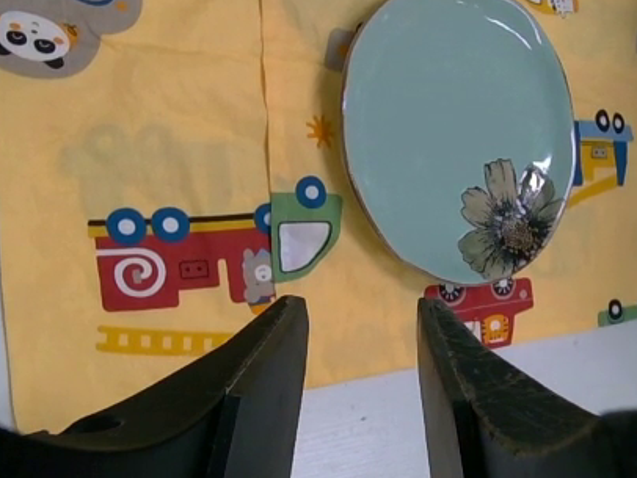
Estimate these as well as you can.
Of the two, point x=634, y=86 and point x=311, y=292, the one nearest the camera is point x=311, y=292.
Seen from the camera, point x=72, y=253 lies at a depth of 30 cm.
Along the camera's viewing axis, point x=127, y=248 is 31 cm out.
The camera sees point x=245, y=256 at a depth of 34 cm.
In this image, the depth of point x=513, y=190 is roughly 42 cm.
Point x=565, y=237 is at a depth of 46 cm.
